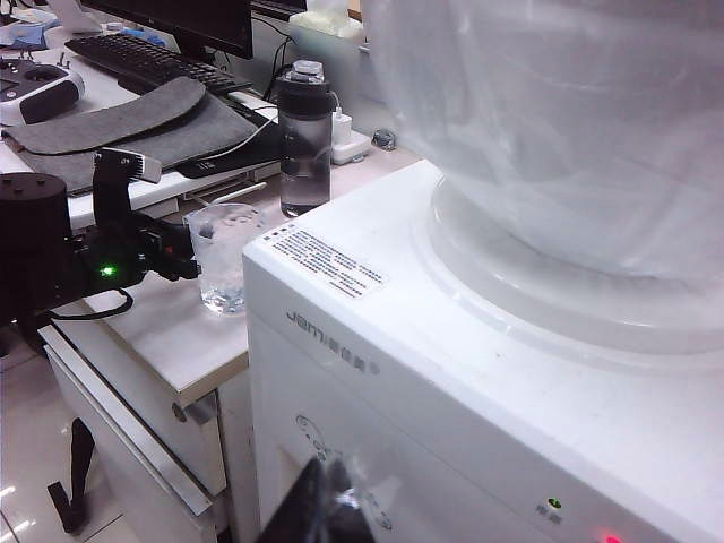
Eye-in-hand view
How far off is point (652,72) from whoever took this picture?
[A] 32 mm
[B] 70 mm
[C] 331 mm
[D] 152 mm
D
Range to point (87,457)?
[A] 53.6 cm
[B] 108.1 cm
B
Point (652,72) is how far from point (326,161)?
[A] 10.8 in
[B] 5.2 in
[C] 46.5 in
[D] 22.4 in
D
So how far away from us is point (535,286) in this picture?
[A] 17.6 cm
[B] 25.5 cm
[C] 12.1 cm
B
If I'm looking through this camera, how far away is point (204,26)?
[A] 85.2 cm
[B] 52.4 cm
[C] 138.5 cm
A
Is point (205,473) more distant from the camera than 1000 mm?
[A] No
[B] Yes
A
